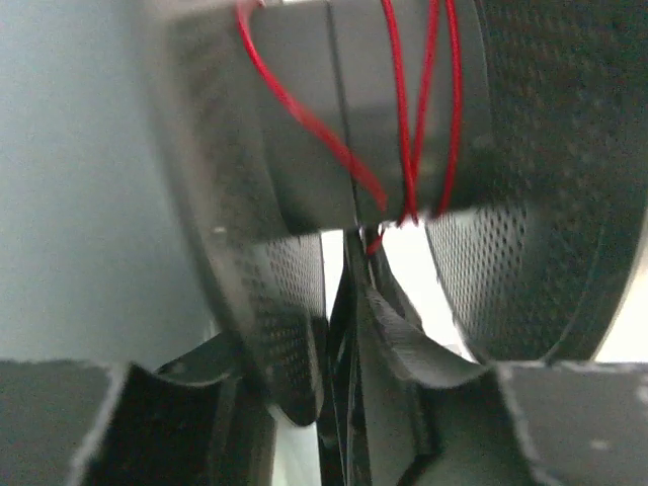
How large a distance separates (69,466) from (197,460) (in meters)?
0.028

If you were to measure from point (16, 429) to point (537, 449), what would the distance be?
0.136 ft

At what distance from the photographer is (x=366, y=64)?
0.115m

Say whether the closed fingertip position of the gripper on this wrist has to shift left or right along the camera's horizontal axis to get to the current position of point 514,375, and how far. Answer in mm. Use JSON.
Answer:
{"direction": "right", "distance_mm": 18}

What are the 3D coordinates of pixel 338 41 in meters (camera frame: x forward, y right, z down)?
(0.112, 0.003, -0.058)

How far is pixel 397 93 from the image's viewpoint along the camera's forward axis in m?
0.119

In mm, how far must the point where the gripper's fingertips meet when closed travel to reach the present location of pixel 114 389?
116

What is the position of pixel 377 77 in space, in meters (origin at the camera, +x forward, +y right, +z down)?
(0.117, 0.015, -0.050)

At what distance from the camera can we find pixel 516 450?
1.23 inches

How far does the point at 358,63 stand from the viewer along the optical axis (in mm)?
115

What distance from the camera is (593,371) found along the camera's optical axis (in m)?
0.035

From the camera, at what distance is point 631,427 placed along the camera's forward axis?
31mm

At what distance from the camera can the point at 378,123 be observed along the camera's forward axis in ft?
0.391

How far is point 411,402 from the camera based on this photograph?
0.171 ft

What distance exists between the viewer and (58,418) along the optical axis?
0.032m

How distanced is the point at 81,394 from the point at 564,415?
0.040m

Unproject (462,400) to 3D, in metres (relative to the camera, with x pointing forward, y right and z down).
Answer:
(0.043, 0.015, 0.017)

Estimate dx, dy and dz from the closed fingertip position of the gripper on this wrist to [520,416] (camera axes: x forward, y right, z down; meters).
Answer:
(-0.117, 0.018, -0.004)

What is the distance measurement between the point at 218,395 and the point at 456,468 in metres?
0.031
